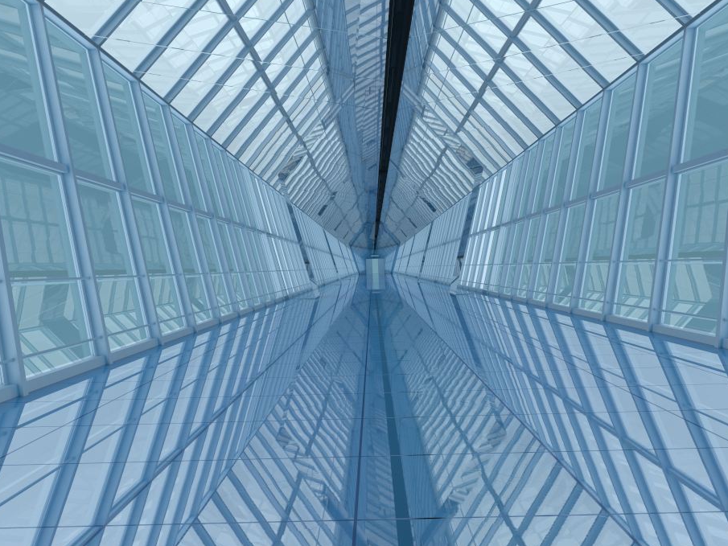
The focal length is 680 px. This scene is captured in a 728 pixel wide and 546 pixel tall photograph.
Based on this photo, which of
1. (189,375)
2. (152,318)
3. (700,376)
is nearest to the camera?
(700,376)

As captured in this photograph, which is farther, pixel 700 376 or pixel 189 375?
pixel 189 375

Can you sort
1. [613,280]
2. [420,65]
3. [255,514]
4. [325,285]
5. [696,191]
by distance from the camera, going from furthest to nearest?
[325,285] > [696,191] > [613,280] > [420,65] > [255,514]

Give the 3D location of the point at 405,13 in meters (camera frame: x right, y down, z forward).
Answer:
(0.47, -2.82, 7.23)

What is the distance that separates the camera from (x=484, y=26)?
26.0 ft

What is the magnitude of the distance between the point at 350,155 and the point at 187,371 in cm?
1072

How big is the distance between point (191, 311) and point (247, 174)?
1271 centimetres

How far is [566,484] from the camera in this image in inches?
140

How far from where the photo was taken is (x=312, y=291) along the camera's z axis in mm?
24883

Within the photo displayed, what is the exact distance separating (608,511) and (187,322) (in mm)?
10022

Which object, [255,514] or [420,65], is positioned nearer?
[255,514]

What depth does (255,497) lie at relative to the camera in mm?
3499

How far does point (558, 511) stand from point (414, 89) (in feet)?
26.6

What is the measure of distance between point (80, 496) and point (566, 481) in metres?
2.22

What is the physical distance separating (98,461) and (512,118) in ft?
42.5

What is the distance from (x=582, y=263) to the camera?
14303 mm

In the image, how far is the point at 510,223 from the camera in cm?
2277

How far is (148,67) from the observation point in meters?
11.2

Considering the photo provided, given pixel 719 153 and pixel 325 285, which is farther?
pixel 325 285

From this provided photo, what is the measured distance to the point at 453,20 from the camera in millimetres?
7410

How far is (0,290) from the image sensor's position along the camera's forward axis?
640 centimetres

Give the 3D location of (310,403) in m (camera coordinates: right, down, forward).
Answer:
(-0.41, 0.92, 5.70)

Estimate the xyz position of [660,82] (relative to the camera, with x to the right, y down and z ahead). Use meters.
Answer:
(14.93, -9.18, 33.26)
